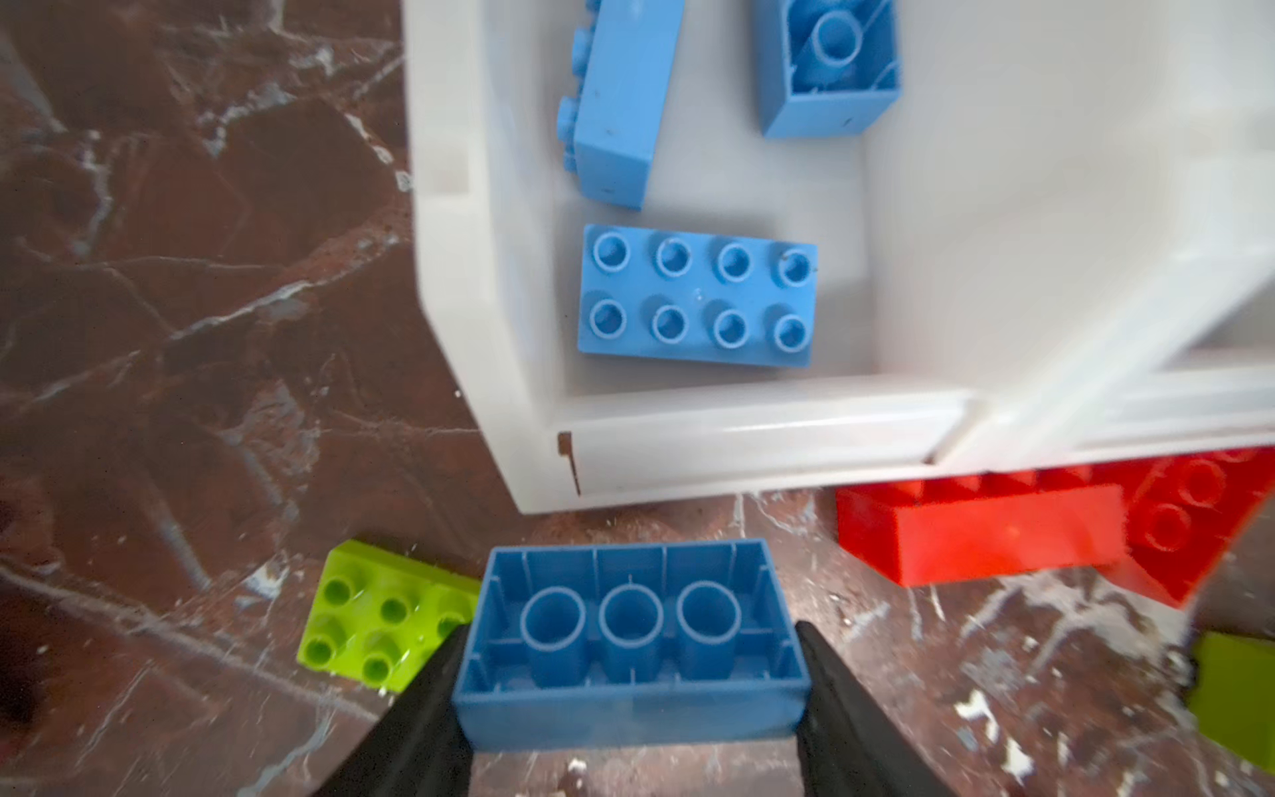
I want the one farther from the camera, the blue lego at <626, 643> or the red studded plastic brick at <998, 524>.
The red studded plastic brick
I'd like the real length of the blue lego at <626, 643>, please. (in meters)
Roughly 0.063 meters
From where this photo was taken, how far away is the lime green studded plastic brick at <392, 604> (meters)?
Roughly 0.128 meters
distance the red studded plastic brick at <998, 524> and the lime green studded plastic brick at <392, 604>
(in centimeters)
Roughly 16.6 centimeters
